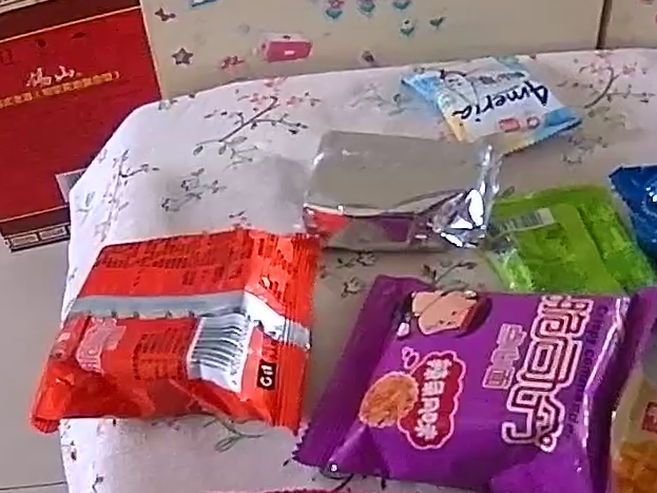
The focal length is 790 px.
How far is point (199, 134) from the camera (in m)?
0.406
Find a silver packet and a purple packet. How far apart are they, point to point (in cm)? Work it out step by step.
Silver packet: at (401, 191), depth ≈ 31.9 cm
Purple packet: at (486, 397), depth ≈ 24.4 cm
Gap across the image ≈ 8.2 cm
Depth gap = 31.9 − 24.4 = 7.5 cm
Straight-line distance = √(gap across the image² + depth gap²) = √(8.2² + 7.5²) = 11.1 cm
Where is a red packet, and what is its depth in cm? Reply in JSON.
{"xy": [180, 343], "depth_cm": 27.5}
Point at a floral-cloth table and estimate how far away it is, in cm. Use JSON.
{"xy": [189, 143], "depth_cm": 40.3}
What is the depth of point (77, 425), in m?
0.341
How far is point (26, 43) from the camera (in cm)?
58.9
